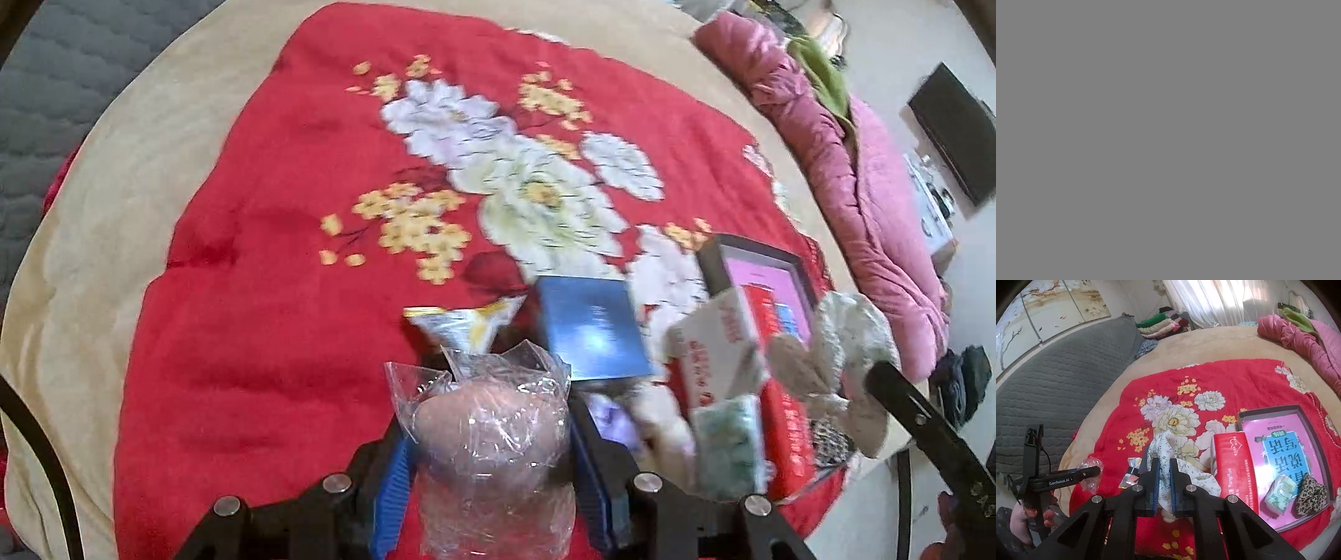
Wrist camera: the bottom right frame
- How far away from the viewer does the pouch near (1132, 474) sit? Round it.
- About 32 cm.
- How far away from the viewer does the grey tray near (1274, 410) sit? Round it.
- About 28 cm.
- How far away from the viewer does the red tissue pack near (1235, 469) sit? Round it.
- About 18 cm.
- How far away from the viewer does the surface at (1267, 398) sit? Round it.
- About 34 cm.
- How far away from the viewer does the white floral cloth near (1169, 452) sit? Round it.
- About 12 cm.
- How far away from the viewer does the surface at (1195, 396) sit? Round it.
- About 47 cm.
